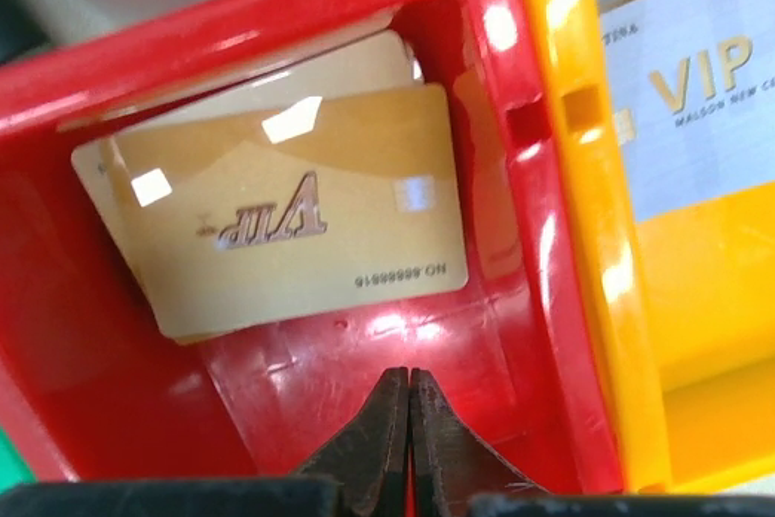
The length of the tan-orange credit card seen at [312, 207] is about 3.3 inches.
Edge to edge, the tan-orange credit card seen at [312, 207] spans 2.1 inches.
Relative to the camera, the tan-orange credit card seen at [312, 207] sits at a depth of 5.9 inches.
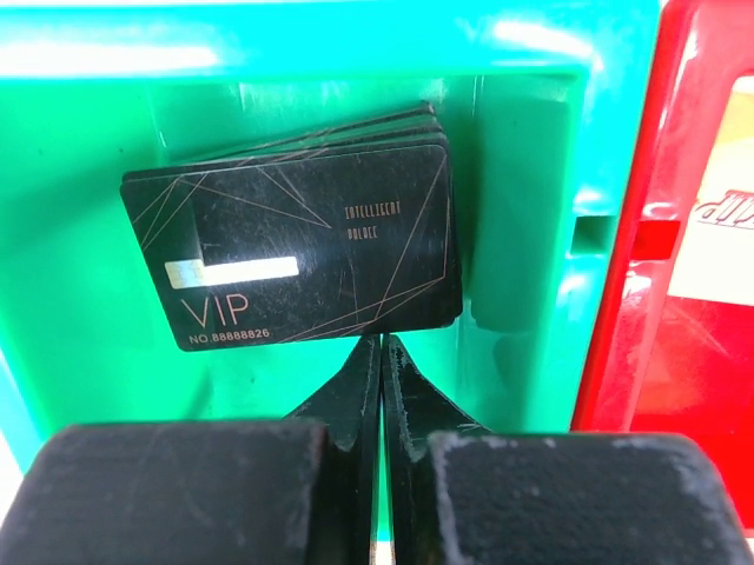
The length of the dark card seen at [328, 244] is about 3.3 inches.
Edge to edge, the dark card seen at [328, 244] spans 2.1 inches.
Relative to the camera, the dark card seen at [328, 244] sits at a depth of 4.8 inches.
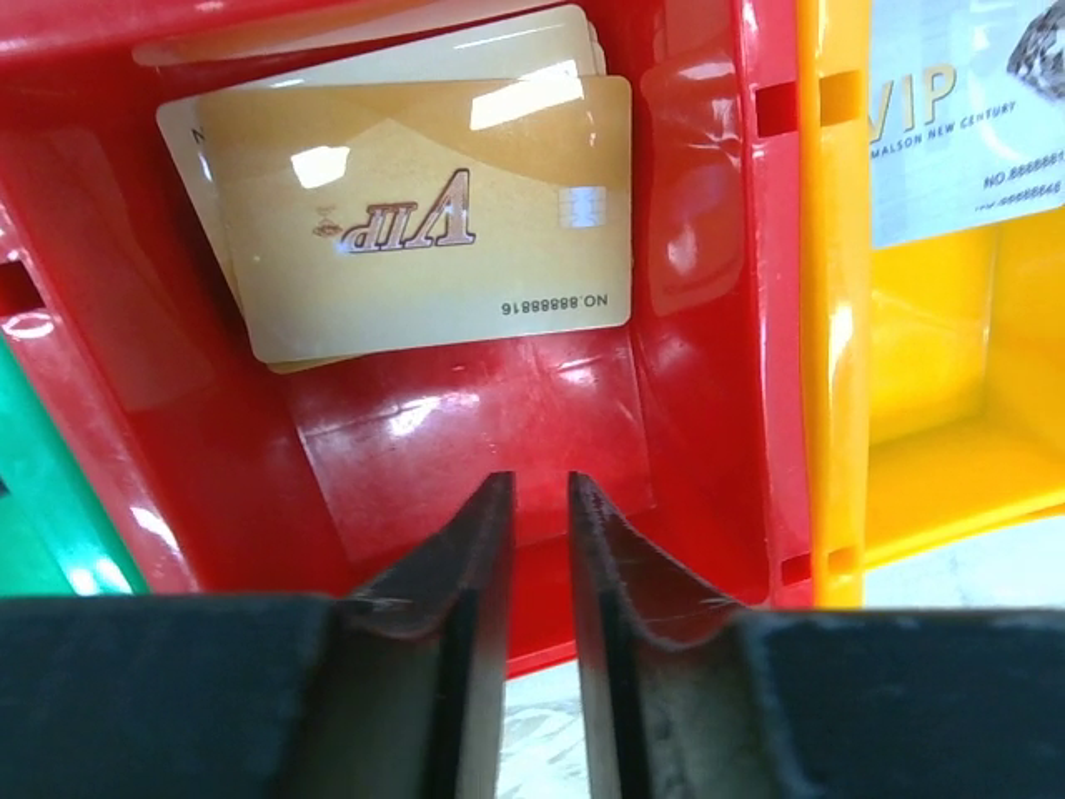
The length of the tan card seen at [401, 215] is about 3.3 inches.
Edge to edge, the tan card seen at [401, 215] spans 2.1 inches.
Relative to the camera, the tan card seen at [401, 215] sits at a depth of 5.3 inches.
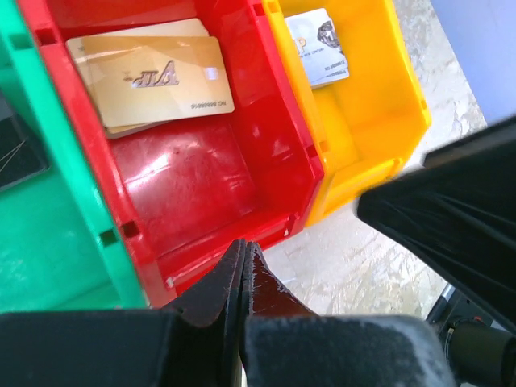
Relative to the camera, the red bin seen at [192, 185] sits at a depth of 9.2 inches.
